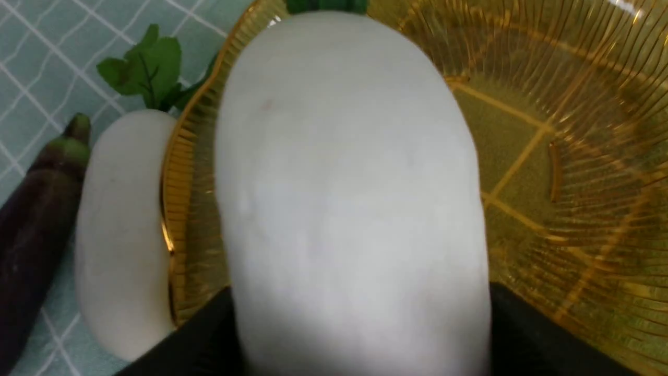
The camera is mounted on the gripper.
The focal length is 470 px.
- Camera-to-pixel [217, 313] range? Answer in mm.
= 99
- Pixel [224, 291] or pixel [195, 144], farther from camera?
= pixel [195, 144]
- Depth reading at the slim dark purple eggplant located at [31, 230]? Answer in mm. It may not be in the frame, in which case answer "null".
= 260
